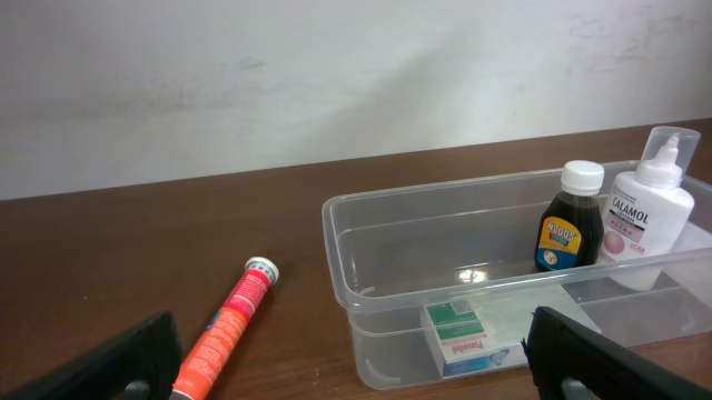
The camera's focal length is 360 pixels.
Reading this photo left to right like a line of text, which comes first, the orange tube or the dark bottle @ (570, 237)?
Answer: the orange tube
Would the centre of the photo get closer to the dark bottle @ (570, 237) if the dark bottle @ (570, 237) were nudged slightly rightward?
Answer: no
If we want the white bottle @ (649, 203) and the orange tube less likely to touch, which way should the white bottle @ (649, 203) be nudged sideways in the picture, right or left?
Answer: right
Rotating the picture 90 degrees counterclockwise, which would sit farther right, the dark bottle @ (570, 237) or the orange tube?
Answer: the orange tube
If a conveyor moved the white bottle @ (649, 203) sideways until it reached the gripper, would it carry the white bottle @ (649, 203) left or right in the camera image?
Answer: left
